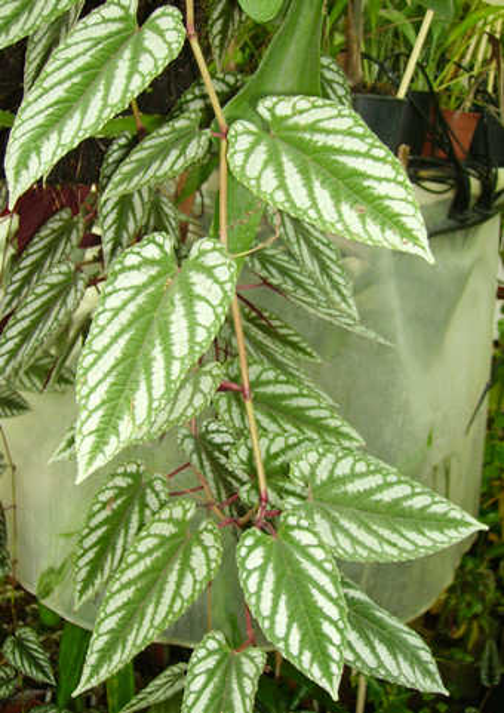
Please give distance of the silver-marked leaf near (x=147, y=340) from pixel (x=322, y=507).
=> 17.3 cm
Estimate how far pixel (x=159, y=550) lies from pixel (x=138, y=169) in the physical scene.
=> 24.9 cm
Depth to pixel (x=138, y=169), please.
=> 69.4 cm
Tell me the distance from the viewpoint to pixel (x=177, y=326).
=> 57.3 cm
Given pixel (x=159, y=550) and the silver-marked leaf near (x=147, y=340), return the one closer to the camera.
=> the silver-marked leaf near (x=147, y=340)
How far off is pixel (x=322, y=507) from whoever took this picture?
=> 66.8 cm
